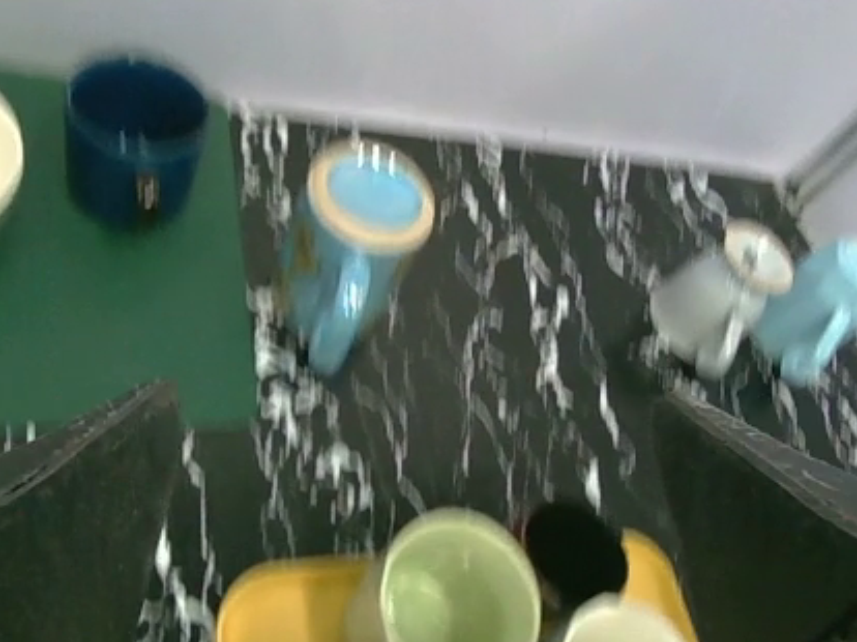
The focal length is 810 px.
Sliding the tray seen at x=282, y=616 over to the blue handle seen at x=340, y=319 would move it in the image in this vertical direction: up.
Toward the green mug, the blue handle must move in the image in this vertical direction: down.
To avoid the blue handle, the gripper should sidestep right.
The tray seen at x=282, y=616 is out of line with the gripper, and to fix that it must be moved in the image to the right.
If the green mug were picked up and set down at the tray seen at x=282, y=616, it would have traveled across the image to the left.
